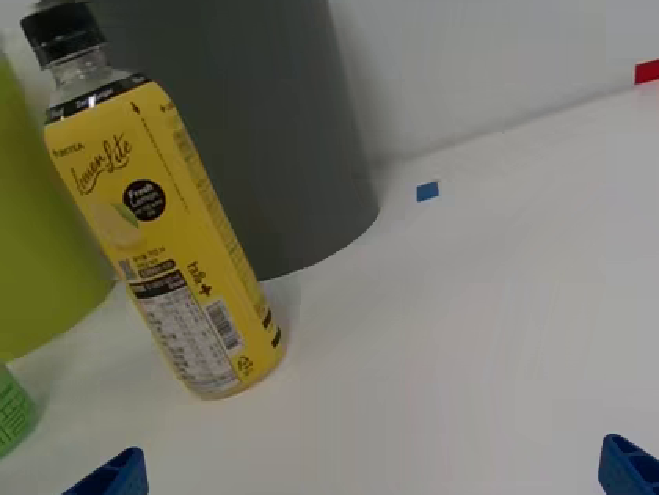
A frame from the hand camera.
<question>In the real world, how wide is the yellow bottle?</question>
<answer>6 centimetres.</answer>
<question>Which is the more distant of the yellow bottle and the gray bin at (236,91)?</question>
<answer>The gray bin.</answer>
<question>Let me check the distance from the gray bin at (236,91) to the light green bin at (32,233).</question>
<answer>22 centimetres.</answer>
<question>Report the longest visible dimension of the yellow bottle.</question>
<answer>20 centimetres.</answer>
